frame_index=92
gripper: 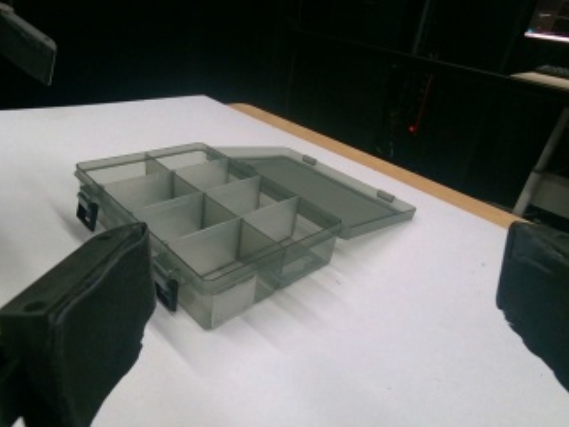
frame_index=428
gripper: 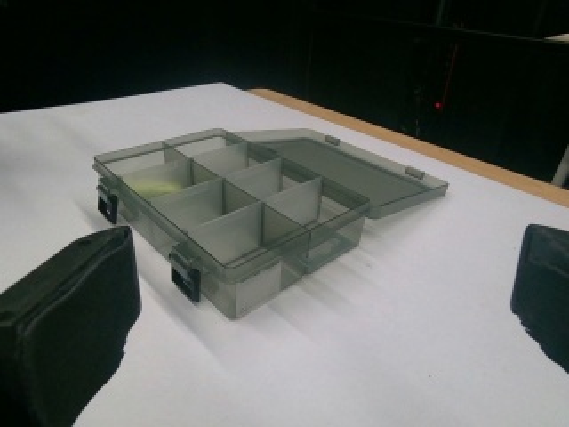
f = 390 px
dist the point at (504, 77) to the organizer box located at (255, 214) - 190 cm
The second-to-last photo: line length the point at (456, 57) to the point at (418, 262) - 146 cm
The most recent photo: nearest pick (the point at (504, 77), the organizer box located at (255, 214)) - The organizer box located at (255, 214)
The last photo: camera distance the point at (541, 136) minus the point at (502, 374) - 155 cm
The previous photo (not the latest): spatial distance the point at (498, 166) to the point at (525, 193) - 39 cm
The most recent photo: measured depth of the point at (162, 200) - 28 cm
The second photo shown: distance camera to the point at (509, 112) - 179 cm
